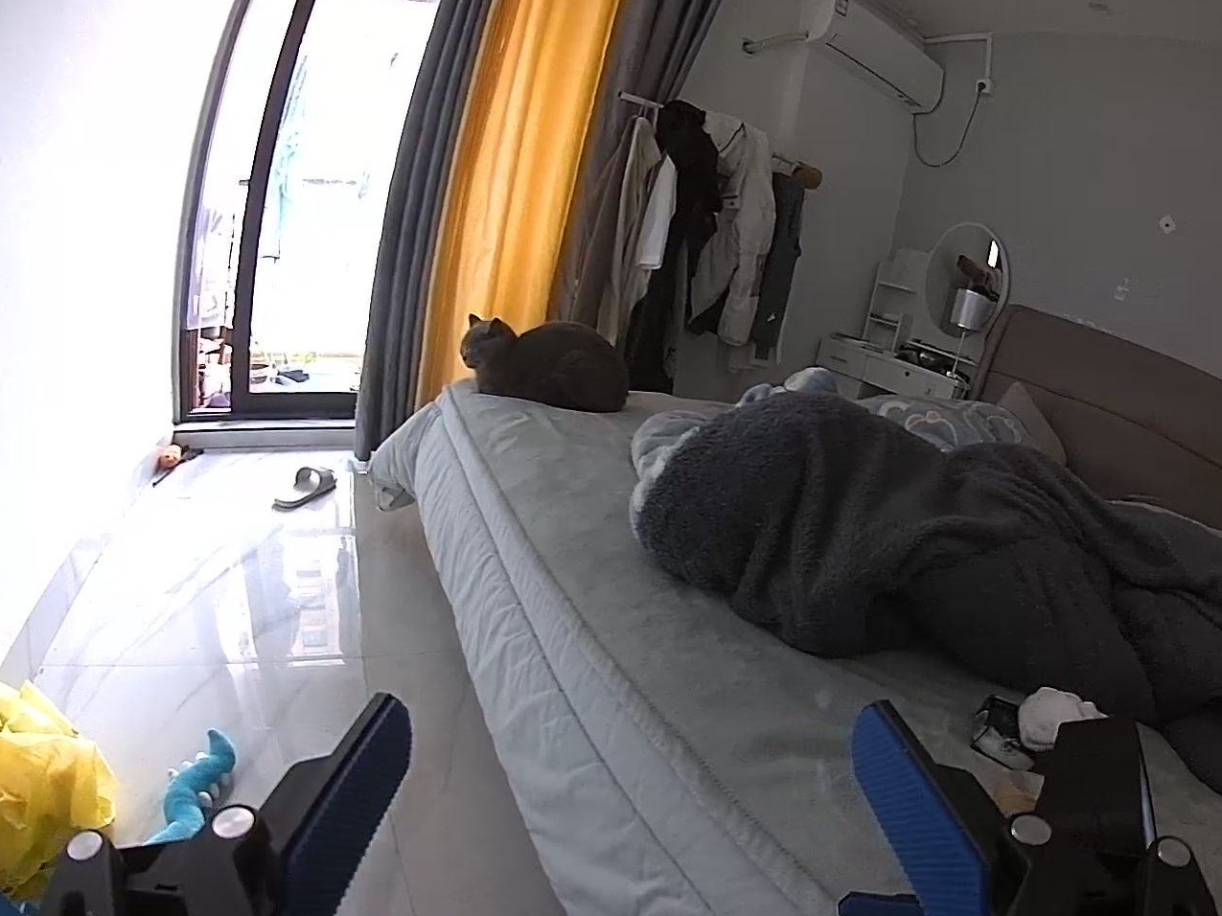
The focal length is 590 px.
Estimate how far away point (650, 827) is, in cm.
35.6
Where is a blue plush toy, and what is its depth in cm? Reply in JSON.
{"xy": [198, 782], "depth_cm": 60.1}
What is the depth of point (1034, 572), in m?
0.464
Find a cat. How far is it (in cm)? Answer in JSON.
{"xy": [561, 362], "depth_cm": 107.4}
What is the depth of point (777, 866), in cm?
27.7
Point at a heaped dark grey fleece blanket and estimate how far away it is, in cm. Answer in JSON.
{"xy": [832, 526], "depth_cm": 45.1}
